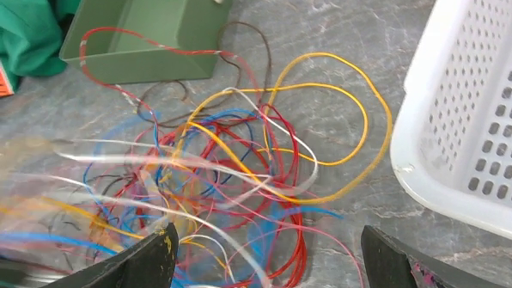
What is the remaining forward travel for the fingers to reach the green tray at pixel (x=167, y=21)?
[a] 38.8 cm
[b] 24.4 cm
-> [a] 38.8 cm
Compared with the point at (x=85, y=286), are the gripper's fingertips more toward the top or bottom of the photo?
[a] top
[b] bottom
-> [a] top
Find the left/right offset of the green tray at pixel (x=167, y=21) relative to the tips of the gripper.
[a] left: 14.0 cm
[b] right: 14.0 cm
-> [a] left: 14.0 cm
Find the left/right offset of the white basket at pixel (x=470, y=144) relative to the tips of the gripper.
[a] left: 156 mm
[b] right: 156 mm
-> [b] right: 156 mm
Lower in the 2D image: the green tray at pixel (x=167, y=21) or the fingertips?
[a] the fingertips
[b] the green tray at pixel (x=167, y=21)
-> [a] the fingertips
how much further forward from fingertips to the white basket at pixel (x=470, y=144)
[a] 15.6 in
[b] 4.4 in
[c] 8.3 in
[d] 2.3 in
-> [b] 4.4 in
